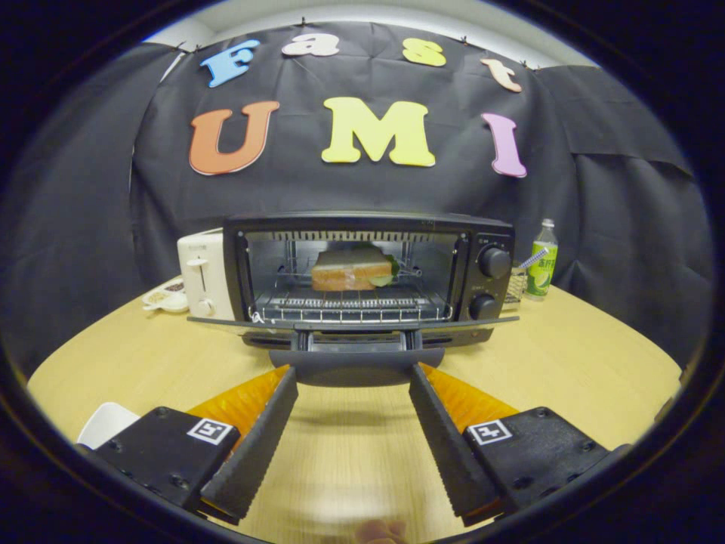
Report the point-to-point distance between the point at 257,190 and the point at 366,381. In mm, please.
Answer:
approximately 694 mm
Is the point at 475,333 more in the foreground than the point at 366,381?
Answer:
nope
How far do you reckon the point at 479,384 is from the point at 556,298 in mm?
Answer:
approximately 435 mm
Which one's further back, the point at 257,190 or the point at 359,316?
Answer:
the point at 257,190
